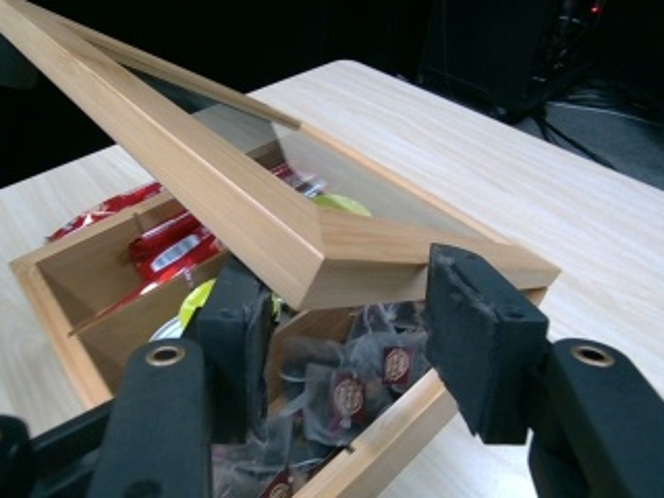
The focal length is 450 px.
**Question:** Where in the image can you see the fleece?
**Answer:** I can't tell, because I don't see any fleece.

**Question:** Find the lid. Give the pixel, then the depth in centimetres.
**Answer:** <287, 231>, 8.2 cm

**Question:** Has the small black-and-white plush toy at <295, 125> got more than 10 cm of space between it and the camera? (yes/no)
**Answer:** I don't see a small black-and-white plush toy.

